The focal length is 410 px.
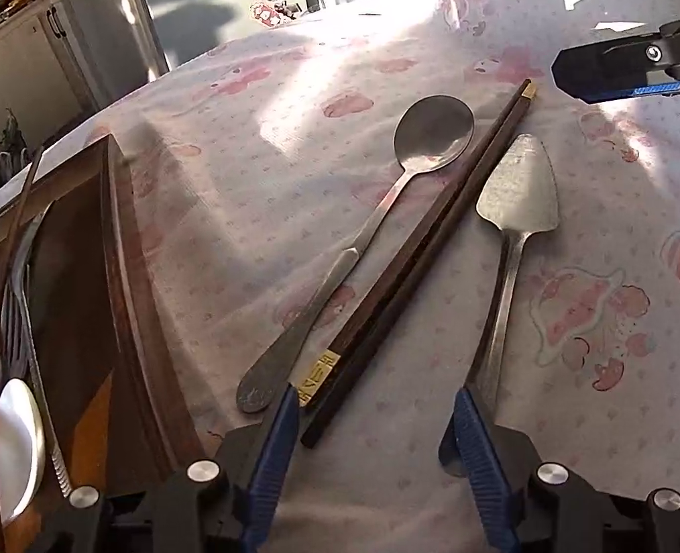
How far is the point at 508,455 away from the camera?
0.265ft

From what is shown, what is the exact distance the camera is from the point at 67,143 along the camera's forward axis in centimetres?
28.8

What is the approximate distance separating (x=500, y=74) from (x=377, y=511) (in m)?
0.271

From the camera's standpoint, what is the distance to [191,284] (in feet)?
0.555

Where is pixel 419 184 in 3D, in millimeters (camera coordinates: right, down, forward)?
(36, -43, 186)

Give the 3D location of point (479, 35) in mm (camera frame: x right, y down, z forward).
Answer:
(110, -198, 282)

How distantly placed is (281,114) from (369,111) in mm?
56

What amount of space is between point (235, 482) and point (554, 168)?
19.3cm

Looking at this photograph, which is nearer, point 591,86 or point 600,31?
point 591,86

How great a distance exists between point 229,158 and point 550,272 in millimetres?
178

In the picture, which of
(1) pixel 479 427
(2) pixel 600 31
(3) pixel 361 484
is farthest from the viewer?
(2) pixel 600 31

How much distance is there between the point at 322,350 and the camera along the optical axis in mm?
142

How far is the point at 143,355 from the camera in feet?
0.401

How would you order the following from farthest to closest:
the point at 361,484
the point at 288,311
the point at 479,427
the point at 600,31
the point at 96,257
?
the point at 600,31, the point at 96,257, the point at 288,311, the point at 361,484, the point at 479,427

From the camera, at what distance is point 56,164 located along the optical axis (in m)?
0.270

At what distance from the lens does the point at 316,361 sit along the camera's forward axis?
140mm

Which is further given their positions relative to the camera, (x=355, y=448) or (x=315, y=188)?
(x=315, y=188)

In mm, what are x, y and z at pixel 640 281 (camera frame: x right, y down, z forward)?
(122, 1, 136)

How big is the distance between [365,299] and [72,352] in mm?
127

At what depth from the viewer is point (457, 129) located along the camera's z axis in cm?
19.2

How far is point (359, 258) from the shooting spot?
164 millimetres

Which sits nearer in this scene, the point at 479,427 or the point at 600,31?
the point at 479,427

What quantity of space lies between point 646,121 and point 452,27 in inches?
7.13
